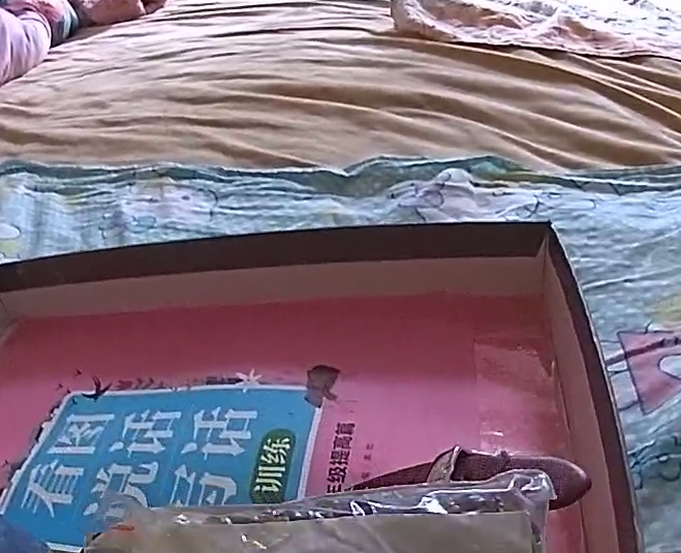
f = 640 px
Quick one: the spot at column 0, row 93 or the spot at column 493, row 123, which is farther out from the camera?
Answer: The spot at column 0, row 93.
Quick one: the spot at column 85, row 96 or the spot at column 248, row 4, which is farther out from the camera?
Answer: The spot at column 248, row 4.
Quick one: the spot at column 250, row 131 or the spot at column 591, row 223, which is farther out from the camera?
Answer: The spot at column 250, row 131.
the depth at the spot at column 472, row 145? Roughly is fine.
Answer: 45cm.
